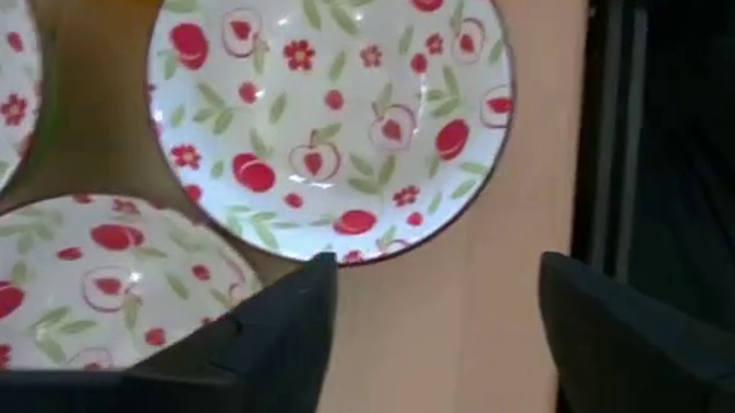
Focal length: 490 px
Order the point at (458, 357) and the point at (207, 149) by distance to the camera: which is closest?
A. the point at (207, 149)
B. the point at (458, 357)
A.
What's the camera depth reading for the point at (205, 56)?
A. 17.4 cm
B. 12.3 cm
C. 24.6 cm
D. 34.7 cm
A.
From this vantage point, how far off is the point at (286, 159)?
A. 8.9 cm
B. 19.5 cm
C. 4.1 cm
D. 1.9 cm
B.
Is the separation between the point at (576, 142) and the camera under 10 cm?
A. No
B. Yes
A.
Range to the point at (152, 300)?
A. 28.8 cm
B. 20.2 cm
B.
